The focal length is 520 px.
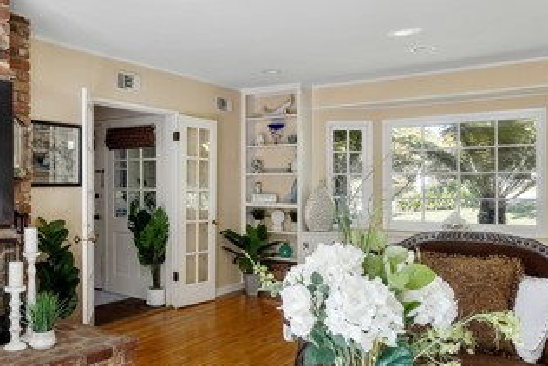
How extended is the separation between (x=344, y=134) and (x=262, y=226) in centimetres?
140

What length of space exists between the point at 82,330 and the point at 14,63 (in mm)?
1763

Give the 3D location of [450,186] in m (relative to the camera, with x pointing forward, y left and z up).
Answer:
(5.83, -1.77, -0.04)

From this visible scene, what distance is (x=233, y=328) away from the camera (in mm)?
4682

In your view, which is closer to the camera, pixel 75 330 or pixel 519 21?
pixel 75 330

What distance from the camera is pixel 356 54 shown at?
4741mm

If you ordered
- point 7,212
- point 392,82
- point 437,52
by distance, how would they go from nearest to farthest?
point 7,212, point 437,52, point 392,82

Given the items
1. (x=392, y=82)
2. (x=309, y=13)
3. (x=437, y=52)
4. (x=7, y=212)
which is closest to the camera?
(x=7, y=212)

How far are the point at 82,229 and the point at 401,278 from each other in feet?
10.1

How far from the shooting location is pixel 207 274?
228 inches

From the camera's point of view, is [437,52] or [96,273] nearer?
[437,52]

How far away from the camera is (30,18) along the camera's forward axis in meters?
3.32

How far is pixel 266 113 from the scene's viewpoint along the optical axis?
627 centimetres

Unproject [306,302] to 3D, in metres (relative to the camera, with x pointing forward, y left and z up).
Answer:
(1.27, -0.07, -0.29)

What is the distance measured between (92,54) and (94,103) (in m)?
0.41

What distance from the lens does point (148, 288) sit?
543 centimetres

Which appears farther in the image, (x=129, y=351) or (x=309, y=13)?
(x=309, y=13)

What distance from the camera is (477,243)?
331 cm

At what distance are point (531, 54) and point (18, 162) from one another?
4.37 m

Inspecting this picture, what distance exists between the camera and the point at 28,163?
3094 millimetres

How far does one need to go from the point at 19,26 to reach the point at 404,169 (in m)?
4.25

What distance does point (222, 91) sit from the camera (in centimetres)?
603

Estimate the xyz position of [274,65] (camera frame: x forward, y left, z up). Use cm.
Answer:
(503, 3, 112)
